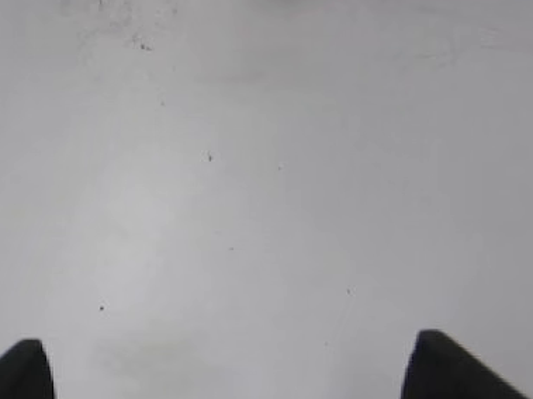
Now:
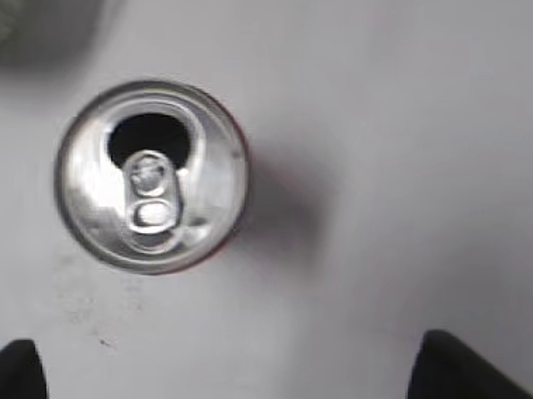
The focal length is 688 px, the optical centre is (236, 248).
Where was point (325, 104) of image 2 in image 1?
out of view
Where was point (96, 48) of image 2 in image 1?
out of view
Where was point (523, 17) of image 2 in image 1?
out of view
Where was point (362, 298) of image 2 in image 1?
out of view
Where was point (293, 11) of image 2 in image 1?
out of view
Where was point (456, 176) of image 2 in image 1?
out of view
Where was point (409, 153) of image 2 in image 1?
out of view
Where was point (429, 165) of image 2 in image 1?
out of view
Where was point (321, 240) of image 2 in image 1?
out of view
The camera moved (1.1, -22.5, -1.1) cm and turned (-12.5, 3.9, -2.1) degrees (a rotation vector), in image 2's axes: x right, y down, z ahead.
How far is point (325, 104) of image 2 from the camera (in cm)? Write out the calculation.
Same point in image 1: out of view, so can't triangulate
Depth by eye ≈ 31.7 cm
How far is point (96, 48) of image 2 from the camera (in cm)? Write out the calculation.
Same point in image 1: out of view, so can't triangulate
Depth by eye ≈ 31.8 cm
